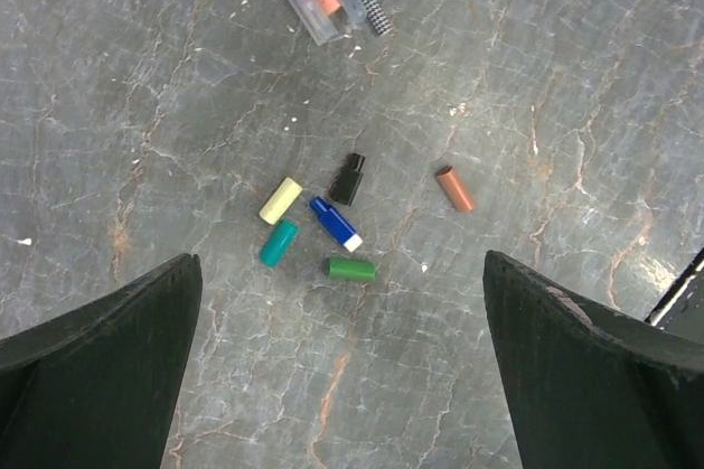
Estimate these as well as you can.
Measured from the fingertips, the yellow cap near column 288, row 191 is sixteen centimetres away.
The left/right displacement of the brown cap near column 449, row 180 relative to the tool tip is seven centimetres to the right.
The Euclidean distance from the gripper fingertips to the teal cap near column 284, row 234 is sixteen centimetres.
Counting only the direction the gripper points, the brown cap near column 449, row 180 is ahead of the jaw tips by thirteen centimetres.
